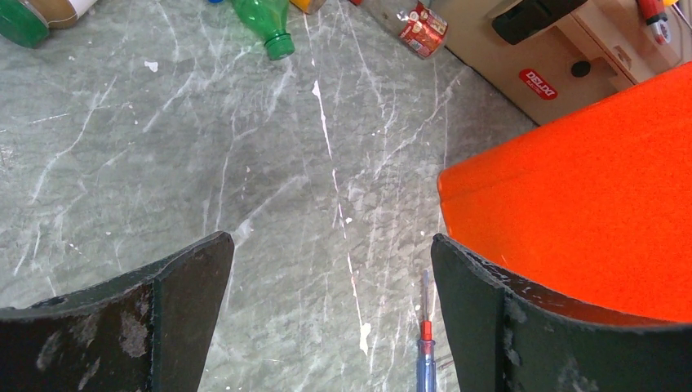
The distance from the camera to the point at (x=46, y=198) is 11 inches.
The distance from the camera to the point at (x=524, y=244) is 15 inches.
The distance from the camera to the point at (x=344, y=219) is 16 inches.
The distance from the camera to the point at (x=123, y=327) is 3 inches.
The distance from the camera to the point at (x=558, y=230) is 14 inches.
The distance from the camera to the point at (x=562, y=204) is 14 inches.
